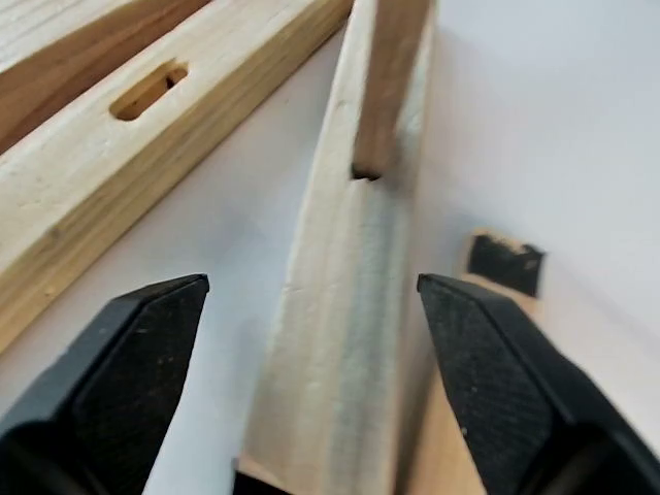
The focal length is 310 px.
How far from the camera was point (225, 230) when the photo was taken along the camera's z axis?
12.4 cm

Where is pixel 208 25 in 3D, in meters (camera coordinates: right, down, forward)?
(-0.049, -0.106, 0.139)

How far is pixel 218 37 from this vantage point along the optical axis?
0.136 metres

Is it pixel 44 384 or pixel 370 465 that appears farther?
pixel 370 465

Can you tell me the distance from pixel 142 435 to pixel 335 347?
1.97 inches

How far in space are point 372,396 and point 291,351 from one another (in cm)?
2.6

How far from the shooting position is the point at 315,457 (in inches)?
3.15

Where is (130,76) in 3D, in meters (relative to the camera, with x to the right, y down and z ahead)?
(-0.074, -0.073, 0.122)

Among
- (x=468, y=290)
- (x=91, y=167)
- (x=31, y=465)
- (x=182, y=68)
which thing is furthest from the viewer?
(x=182, y=68)

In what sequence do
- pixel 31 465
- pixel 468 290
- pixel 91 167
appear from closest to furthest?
pixel 31 465
pixel 468 290
pixel 91 167

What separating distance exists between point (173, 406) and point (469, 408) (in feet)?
0.228

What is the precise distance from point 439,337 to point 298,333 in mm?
40

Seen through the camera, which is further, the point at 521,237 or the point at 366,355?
the point at 521,237

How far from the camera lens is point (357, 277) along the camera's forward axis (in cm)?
9.9

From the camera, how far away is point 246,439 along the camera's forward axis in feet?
0.279

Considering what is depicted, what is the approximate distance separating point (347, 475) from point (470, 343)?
0.147 ft

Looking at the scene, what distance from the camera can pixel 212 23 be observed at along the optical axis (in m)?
0.139

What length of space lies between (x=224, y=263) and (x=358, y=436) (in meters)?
0.074

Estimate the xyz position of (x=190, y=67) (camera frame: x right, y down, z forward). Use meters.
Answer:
(-0.052, -0.080, 0.127)

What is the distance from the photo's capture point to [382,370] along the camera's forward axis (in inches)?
3.48

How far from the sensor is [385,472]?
78mm

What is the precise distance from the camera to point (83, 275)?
0.110m

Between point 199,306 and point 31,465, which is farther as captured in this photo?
point 199,306
